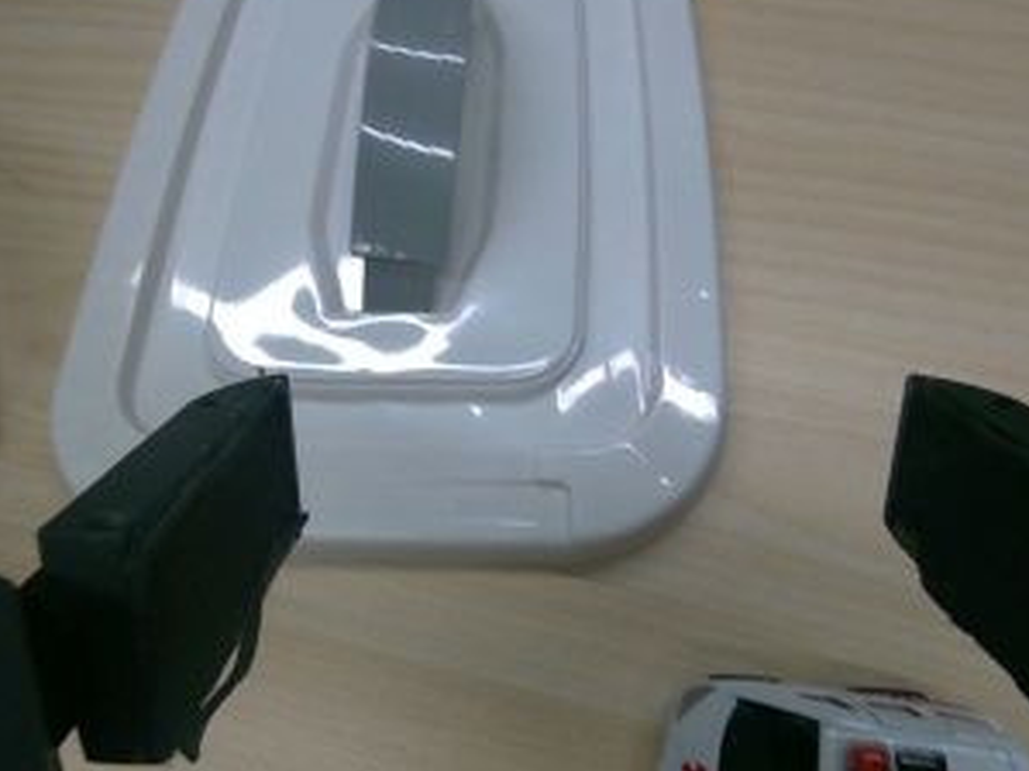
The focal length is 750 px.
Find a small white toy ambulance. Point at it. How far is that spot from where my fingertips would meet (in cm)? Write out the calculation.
Where the fingertips would meet: at (587, 404), depth ≈ 11.2 cm
Small white toy ambulance: at (755, 724), depth ≈ 13.3 cm
Ahead = object depth - fingertip depth = 13.3 - 11.2 = 2.1 cm
Right of the fingertips ≈ 3.2 cm
Down from the fingertips ≈ 5.8 cm
Straight-line distance = √(ahead² + right² + down²) = √(2.1² + 3.2² + 5.8²) = 6.9 cm
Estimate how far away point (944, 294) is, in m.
0.203
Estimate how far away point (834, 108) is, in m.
0.234
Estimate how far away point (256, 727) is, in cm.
16.3
